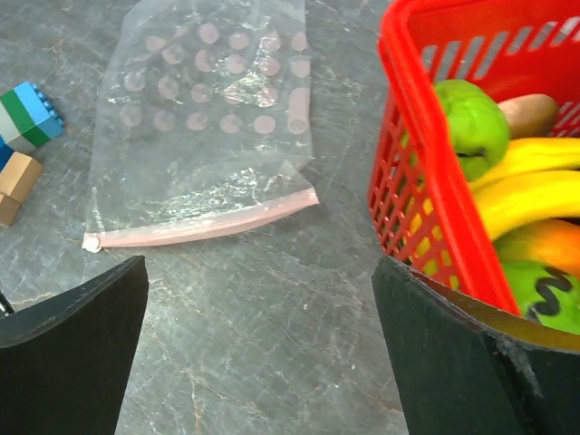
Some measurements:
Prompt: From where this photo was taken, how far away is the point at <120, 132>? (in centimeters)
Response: 45.4 centimeters

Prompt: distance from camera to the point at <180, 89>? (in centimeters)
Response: 47.5 centimeters

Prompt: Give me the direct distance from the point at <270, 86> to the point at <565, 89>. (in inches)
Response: 11.4 inches

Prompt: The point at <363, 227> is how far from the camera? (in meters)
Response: 0.424 meters

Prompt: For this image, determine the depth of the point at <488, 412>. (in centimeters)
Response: 7.6 centimeters

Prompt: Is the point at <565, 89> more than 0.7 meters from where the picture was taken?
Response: nope

